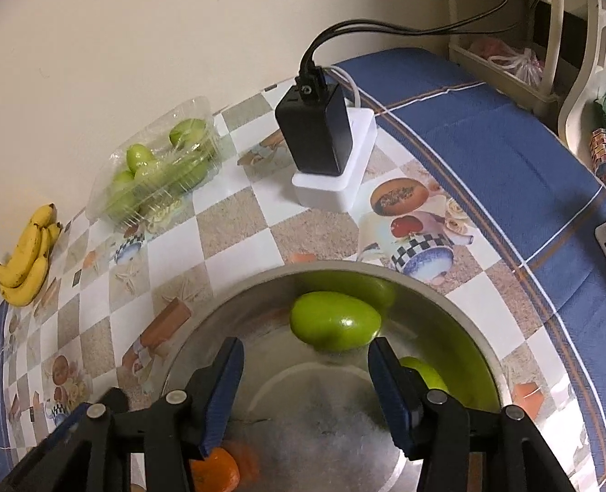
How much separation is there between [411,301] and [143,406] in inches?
9.34

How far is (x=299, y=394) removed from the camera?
0.171 metres

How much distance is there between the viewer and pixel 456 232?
7.84 inches

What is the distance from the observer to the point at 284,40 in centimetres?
33.6

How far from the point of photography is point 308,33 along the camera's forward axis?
13.24 inches

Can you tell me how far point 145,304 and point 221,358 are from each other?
18.9 cm

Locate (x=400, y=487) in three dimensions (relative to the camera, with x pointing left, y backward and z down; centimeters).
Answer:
(-6.3, -12.1, 15.2)

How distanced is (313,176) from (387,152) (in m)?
0.089

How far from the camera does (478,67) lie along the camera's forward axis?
1.061 feet

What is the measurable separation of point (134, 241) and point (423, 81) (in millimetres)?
429

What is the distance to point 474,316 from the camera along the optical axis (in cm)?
16.4

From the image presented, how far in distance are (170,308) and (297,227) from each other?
0.137m

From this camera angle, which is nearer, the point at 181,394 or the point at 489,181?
the point at 181,394

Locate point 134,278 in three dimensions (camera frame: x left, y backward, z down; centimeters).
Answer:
(18.3, -26.2, 3.1)

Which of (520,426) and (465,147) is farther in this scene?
(465,147)

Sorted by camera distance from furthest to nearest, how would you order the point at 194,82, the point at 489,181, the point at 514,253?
1. the point at 194,82
2. the point at 489,181
3. the point at 514,253

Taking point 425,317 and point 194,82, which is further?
point 194,82

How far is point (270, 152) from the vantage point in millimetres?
300

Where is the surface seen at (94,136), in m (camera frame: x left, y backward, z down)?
(0.324, -0.325, -0.182)

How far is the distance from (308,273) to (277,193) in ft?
0.371

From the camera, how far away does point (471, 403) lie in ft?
0.422

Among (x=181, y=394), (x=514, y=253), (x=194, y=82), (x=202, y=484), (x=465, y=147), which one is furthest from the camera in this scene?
(x=194, y=82)

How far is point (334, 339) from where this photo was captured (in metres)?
0.161
